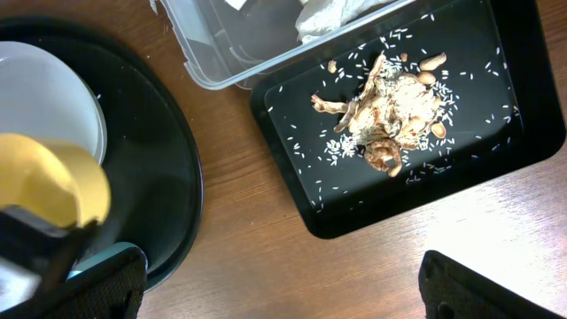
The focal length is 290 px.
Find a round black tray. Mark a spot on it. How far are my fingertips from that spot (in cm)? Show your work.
Where the fingertips would meet: pixel (280, 265), depth ≈ 9.5 cm
Round black tray: pixel (151, 164), depth ≈ 35.4 cm
Ahead = object depth - fingertip depth = 35.4 - 9.5 = 25.9 cm
Right of the fingertips ≈ -16.0 cm
Down from the fingertips ≈ -2.9 cm
Distance = sqrt(ahead^2 + right^2 + down^2) = sqrt(25.9^2 + (-16.0)^2 + (-2.9)^2) = 30.6 cm
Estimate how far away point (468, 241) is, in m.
0.351
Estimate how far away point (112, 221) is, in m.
0.377
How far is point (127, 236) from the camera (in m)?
0.381
